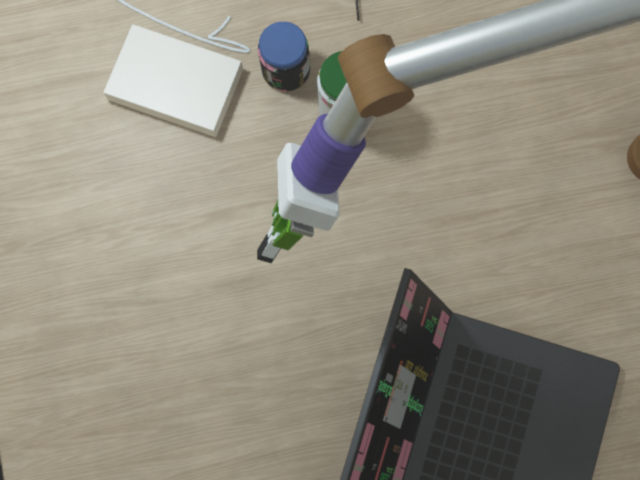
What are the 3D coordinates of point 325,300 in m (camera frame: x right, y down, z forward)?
(0.007, 0.079, 1.381)

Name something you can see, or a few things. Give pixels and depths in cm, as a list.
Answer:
- box (173,80): 141.5 cm

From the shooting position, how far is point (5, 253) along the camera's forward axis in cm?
140.2

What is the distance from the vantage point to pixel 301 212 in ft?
3.37

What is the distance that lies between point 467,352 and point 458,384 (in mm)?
43

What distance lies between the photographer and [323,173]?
1.02m

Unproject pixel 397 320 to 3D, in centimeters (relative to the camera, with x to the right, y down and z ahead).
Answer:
(8.6, 8.9, 117.4)

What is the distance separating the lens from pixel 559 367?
1.35m

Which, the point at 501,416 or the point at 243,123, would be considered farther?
the point at 243,123

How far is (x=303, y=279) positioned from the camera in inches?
54.63

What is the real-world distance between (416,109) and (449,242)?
0.19 metres

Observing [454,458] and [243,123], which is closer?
[454,458]

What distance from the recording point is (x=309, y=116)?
56.43 inches

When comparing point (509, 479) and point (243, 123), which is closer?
point (509, 479)

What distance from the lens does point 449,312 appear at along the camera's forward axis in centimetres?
135.1

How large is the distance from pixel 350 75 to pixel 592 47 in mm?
610

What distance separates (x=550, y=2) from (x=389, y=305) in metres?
0.57

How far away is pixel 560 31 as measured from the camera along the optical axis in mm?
894
